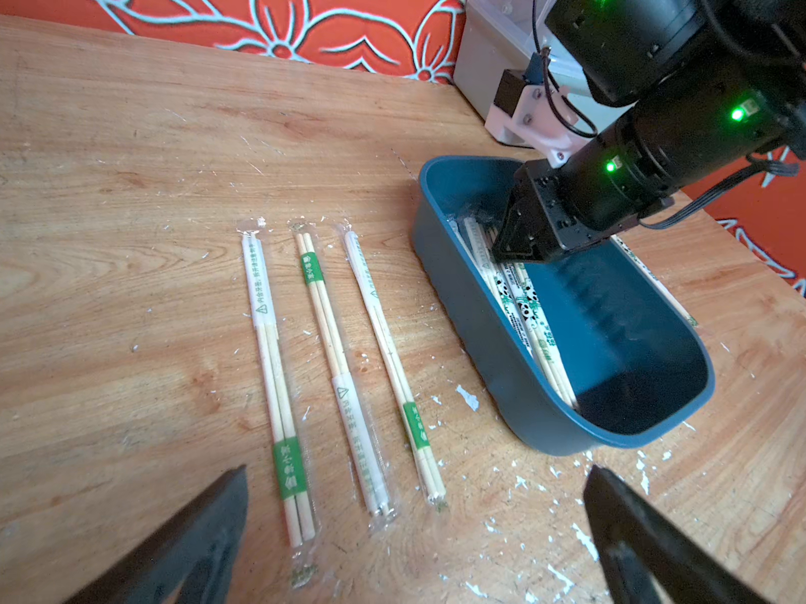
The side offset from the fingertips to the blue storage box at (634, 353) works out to 0.19 m right.
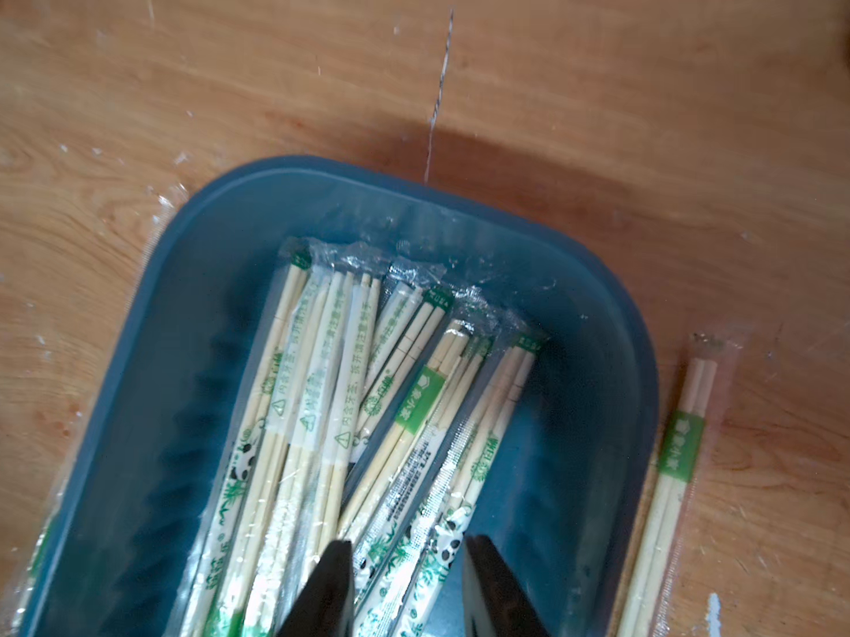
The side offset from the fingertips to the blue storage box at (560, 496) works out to 0.06 m right.
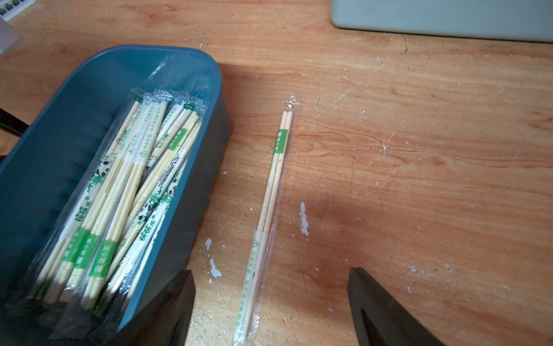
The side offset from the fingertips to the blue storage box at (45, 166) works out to 0.22 m left.
